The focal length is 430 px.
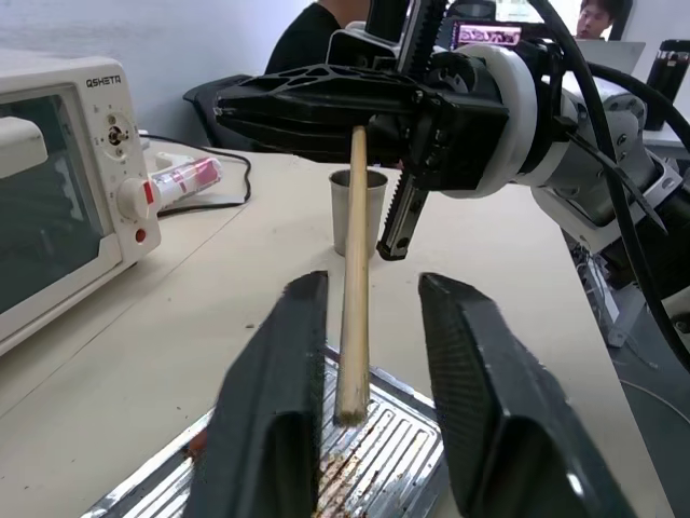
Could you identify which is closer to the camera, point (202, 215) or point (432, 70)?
point (432, 70)

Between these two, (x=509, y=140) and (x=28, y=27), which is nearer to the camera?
(x=509, y=140)

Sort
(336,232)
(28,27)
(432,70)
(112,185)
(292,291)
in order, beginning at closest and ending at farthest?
(292,291) → (432,70) → (112,185) → (336,232) → (28,27)

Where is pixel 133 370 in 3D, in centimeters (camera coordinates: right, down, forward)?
(-15.4, 8.0, 31.0)

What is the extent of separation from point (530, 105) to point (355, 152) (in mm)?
78

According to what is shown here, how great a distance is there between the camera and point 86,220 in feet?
1.100

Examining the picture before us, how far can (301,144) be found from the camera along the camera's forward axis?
15.0cm

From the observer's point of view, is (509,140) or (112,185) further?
(112,185)

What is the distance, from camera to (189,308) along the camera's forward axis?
37.4 centimetres

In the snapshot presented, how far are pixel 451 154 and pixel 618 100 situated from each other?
0.093m

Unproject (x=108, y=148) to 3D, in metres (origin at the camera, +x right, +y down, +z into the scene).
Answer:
(-0.189, -0.092, 0.339)

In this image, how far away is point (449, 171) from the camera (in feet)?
0.555

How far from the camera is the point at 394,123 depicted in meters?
0.167

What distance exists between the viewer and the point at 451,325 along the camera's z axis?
78mm

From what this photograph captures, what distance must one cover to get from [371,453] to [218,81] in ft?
3.134

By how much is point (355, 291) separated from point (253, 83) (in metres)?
0.093

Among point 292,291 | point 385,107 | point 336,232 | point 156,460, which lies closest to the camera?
point 292,291

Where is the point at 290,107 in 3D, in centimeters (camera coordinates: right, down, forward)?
(-1.7, -5.0, 13.7)

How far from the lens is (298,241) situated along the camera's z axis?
1.570 feet

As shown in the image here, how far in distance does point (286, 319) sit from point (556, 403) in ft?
0.147

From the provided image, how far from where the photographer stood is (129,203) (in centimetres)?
36.3

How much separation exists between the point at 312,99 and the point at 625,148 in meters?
0.162

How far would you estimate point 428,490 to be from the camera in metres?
0.229
